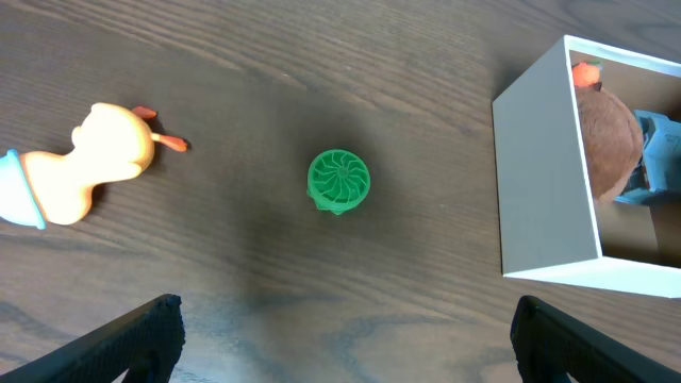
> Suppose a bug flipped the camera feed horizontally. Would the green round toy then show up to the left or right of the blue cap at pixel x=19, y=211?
left
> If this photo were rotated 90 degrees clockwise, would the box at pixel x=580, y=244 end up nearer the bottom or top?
bottom
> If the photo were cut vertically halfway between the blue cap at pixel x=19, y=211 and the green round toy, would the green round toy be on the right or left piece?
right
